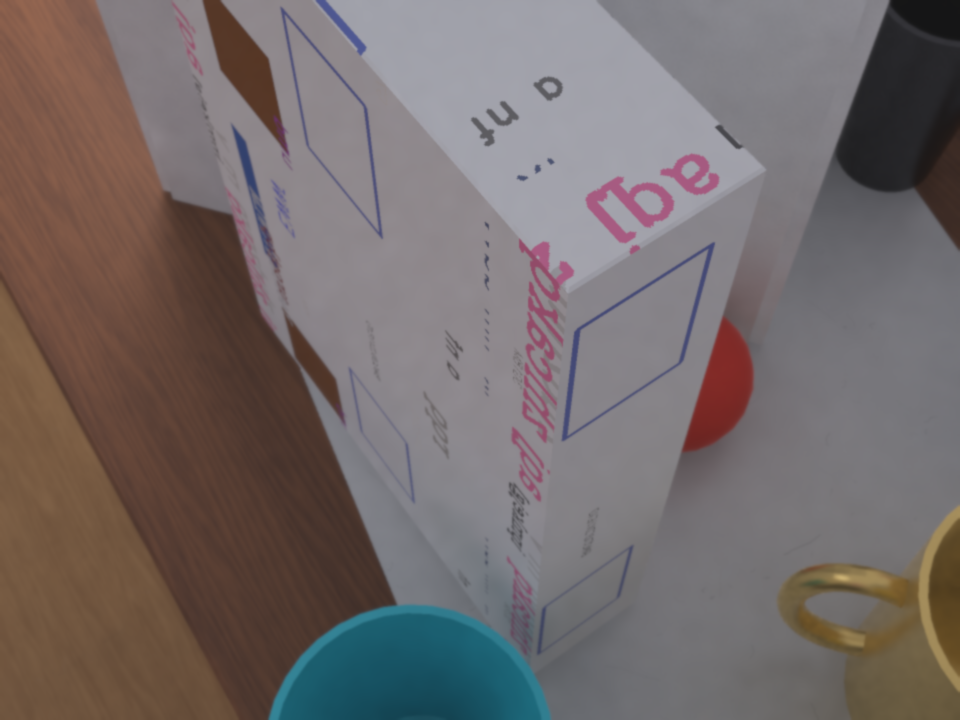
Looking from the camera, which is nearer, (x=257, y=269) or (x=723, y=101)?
(x=723, y=101)

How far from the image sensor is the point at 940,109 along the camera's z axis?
0.566m

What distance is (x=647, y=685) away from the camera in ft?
1.697

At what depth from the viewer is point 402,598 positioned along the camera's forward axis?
0.534 m

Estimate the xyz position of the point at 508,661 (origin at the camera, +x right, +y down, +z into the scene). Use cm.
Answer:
(0.9, 9.9, 44.0)

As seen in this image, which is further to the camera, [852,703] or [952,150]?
[952,150]

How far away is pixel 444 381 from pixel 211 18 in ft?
0.416

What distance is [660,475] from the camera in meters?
0.414

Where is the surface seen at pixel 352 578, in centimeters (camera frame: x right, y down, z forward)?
(-5.1, 8.8, 53.9)

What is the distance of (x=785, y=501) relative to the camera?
55.4cm

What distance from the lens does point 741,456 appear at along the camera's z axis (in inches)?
22.18

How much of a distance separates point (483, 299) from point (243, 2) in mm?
110

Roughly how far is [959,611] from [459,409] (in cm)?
25.2

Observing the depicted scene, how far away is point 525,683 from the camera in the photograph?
43.5 cm

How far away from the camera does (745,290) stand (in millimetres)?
551

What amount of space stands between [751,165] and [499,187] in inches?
2.11

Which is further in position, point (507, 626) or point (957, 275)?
point (957, 275)

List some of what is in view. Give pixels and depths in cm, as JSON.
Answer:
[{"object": "mug", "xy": [894, 632], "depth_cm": 45.3}]
